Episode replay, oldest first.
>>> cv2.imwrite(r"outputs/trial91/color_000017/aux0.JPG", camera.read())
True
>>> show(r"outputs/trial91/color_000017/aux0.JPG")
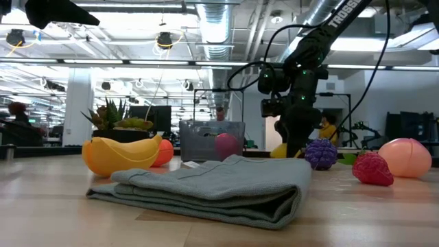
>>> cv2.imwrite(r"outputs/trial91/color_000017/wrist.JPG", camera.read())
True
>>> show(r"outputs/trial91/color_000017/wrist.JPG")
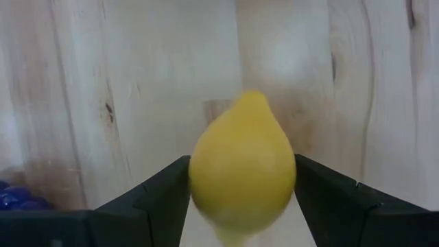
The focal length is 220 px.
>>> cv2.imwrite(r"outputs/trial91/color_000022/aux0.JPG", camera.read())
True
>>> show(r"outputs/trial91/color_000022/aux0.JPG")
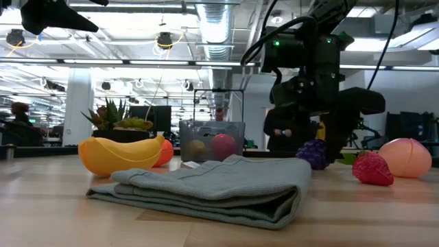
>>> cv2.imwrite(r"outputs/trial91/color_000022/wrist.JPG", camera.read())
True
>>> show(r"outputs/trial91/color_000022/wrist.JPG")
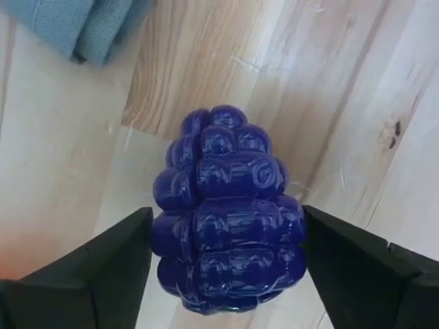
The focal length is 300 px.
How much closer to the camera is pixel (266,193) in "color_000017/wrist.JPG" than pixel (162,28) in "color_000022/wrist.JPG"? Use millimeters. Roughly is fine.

26

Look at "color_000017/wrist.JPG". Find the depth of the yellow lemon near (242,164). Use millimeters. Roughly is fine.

77

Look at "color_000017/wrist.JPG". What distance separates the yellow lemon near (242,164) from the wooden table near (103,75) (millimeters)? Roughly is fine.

91

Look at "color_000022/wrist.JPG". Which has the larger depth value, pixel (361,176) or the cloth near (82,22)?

pixel (361,176)

